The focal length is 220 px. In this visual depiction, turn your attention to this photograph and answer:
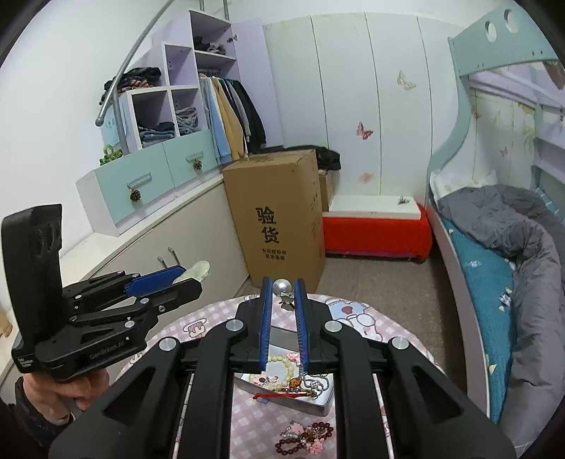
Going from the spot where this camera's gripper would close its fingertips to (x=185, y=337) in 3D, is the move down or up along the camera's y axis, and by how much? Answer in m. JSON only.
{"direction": "down", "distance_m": 0.171}

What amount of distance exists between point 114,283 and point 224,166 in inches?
48.49

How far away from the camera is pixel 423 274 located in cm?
125.5

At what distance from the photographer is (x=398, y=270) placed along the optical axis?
53.31 inches

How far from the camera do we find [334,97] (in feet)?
4.292

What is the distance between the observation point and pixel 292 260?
49.14 inches

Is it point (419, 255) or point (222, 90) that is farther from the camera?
point (419, 255)

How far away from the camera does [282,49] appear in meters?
1.213

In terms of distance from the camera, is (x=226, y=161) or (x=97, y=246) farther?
(x=226, y=161)

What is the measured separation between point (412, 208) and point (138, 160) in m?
1.583

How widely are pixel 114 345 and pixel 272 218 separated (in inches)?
42.04

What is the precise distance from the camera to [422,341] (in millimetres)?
855

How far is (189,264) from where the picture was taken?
3.152 ft

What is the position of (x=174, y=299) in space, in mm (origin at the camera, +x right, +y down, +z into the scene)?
(-76, 50, 137)

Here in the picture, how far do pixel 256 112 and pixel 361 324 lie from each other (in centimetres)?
157.5

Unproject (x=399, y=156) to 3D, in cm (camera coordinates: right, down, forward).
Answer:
(85.6, -53.6, 135.0)

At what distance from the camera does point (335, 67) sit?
1.183 m

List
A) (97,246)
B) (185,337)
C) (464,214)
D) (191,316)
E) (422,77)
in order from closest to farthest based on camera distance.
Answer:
1. (185,337)
2. (191,316)
3. (97,246)
4. (464,214)
5. (422,77)

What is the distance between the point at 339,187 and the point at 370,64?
3.263 feet

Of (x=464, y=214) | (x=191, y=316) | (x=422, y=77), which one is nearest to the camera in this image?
(x=191, y=316)

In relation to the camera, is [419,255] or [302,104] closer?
[419,255]

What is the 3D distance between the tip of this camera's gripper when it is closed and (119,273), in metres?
0.163

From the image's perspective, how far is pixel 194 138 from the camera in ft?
3.407

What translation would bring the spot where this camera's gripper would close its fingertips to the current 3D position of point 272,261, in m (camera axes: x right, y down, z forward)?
(-0.058, 0.153, 1.175)

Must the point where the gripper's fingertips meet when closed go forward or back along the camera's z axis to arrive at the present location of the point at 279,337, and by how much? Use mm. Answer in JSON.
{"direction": "forward", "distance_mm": 165}

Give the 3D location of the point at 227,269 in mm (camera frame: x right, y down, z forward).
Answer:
(-316, 232, 1249)

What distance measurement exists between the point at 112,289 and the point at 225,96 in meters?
1.327
